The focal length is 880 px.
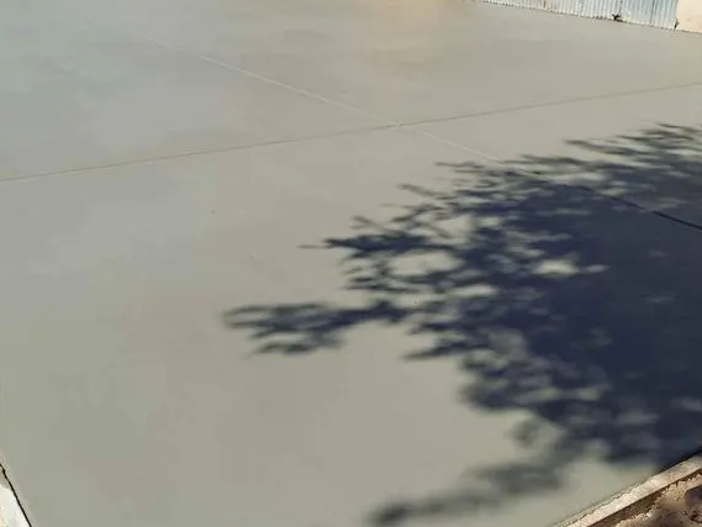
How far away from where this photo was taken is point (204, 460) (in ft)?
8.23

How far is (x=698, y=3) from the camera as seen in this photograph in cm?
1094

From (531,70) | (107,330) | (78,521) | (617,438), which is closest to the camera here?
(78,521)

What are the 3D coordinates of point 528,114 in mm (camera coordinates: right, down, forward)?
(1304, -1098, 6436)

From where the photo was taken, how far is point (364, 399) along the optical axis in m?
2.83

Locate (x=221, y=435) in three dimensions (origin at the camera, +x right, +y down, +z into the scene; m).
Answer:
(-0.38, 0.51, 2.63)

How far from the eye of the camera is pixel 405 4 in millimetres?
13287

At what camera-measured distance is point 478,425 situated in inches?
107

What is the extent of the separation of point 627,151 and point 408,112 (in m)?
1.57

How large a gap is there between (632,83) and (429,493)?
20.4ft

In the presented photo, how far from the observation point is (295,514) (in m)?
2.32

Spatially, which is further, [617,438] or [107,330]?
[107,330]

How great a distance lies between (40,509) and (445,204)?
8.93 feet

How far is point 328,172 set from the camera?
4.96 meters

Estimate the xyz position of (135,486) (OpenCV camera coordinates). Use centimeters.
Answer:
(-58, 60, 239)

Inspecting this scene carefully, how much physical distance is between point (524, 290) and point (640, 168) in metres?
2.07

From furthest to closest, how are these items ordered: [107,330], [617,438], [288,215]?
1. [288,215]
2. [107,330]
3. [617,438]

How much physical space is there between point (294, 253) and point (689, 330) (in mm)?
1630

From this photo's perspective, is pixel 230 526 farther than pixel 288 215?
No

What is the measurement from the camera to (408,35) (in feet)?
33.1

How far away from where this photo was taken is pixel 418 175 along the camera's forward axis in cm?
493

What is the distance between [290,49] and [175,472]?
6.97 m

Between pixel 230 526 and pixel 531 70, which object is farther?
pixel 531 70
